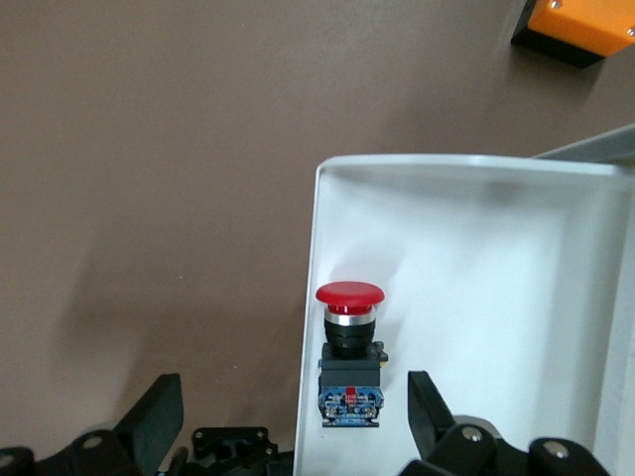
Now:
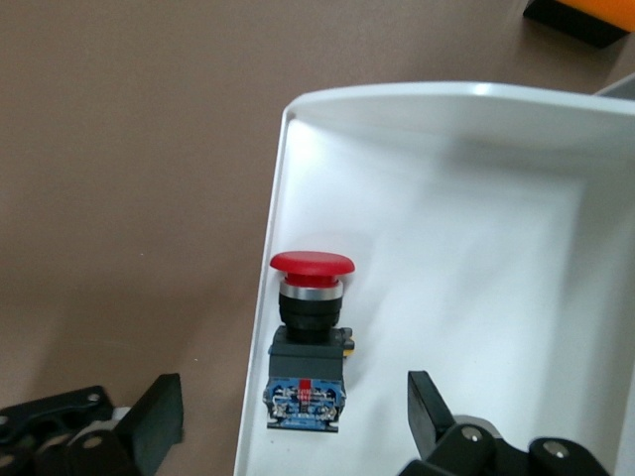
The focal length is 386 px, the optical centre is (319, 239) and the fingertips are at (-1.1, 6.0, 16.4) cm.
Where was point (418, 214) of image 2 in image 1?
[432, 243]
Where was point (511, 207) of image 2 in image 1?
[508, 234]
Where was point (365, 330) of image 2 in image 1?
[394, 342]
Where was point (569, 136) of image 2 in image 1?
[551, 182]
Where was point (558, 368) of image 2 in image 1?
[551, 364]
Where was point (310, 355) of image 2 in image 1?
[353, 368]
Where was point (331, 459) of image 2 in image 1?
[373, 449]
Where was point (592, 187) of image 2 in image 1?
[574, 215]
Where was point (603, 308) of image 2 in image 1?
[585, 315]
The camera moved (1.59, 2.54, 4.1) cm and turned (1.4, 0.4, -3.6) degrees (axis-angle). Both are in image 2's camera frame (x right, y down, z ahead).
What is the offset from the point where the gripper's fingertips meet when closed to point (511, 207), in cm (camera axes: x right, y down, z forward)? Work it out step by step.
Same point in image 1: (508, 234)
Lens distortion: small
Corrected for the turn = (508, 234) rotated by (-1.4, -0.4, 3.6) degrees = (504, 255)
Disparity in y = 255 - 207 = 48 px
Pixels from centre = 255 - 239 = 16 px
Depth = (focal length · move down - pixels from centre · move ahead) / disparity = (386 · 2.54 - 16 · 4.1) / 48 = (980.44 - 65.6) / 48 = 914.84 / 48 = 19.1 cm
Right of the camera = (x - centre x) · depth / focal length = (511 - 319) · 19.1 / 386 = 9.5 cm
Down from the camera = (y - centre y) · depth / focal length = (207 - 239) · 19.1 / 386 = -1.6 cm
From the fingertips = (right, down, depth) - fingertips = (9.5, -1.6, 19.1) - (-1.1, 6.0, 16.4) = (10.6, -7.6, 2.7) cm
Would the fingertips close on that exact spot? no
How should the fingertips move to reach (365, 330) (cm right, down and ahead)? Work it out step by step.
Same point in image 1: (394, 342)
Lens distortion: small
Corrected for the turn = (394, 342) rotated by (-1.4, -0.4, 3.6) degrees = (385, 356)
Disparity in y = 356 - 330 = 26 px
Pixels from centre = 356 - 239 = 117 px
Depth = (focal length · move down - pixels from centre · move ahead) / disparity = (386 · 2.54 - 117 · 4.1) / 26 = (980.44 - 479.7) / 26 = 500.74 / 26 = 19.3 cm
Right of the camera = (x - centre x) · depth / focal length = (365 - 319) · 19.3 / 386 = 2.3 cm
Down from the camera = (y - centre y) · depth / focal length = (330 - 239) · 19.3 / 386 = 4.5 cm
From the fingertips = (right, down, depth) - fingertips = (2.3, 4.5, 19.3) - (-1.1, 6.0, 16.4) = (3.4, -1.5, 2.9) cm
Would the fingertips close on that exact spot? no
